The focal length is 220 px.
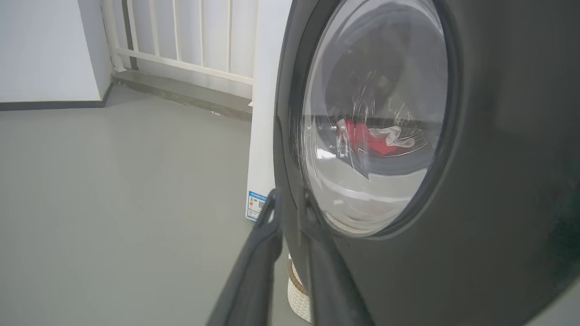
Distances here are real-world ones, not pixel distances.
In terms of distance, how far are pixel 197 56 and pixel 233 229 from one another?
1027 mm

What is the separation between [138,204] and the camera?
641 millimetres

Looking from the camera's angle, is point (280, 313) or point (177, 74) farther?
point (177, 74)

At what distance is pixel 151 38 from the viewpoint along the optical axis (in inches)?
46.80

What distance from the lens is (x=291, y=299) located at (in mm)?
520

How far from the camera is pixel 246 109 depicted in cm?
116.2

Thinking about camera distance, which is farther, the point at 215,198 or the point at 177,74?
the point at 177,74

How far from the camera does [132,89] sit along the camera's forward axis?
126.6cm

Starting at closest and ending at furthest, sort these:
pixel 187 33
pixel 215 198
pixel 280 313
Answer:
pixel 280 313, pixel 215 198, pixel 187 33

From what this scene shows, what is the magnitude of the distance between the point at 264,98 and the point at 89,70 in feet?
3.394

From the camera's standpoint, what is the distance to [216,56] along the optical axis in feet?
3.843

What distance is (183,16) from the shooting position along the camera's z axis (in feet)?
3.599

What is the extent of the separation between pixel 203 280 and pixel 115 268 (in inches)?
7.68

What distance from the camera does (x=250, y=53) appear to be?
1.118 metres

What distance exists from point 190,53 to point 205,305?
1.243 meters

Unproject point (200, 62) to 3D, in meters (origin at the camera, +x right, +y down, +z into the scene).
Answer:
(-0.486, -0.611, 1.204)

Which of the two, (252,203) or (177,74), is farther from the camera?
(177,74)

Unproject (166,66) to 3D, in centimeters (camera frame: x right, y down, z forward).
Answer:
(-72.3, -63.6, 128.8)

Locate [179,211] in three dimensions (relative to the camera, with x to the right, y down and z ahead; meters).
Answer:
(-0.328, 0.111, 0.658)

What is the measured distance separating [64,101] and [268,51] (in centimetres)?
114.7

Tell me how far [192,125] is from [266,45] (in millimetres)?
769

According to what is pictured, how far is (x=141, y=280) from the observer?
1.570 feet

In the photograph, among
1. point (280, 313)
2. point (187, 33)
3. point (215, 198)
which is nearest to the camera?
point (280, 313)
